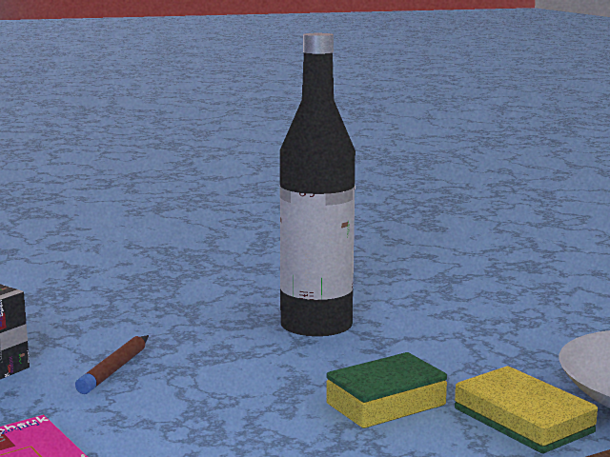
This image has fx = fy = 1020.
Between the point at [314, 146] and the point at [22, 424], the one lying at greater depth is the point at [314, 146].
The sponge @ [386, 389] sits 848 millimeters from the camera.
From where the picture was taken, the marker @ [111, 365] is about 938 millimeters away.
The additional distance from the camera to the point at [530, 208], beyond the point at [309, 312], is 501 millimeters.
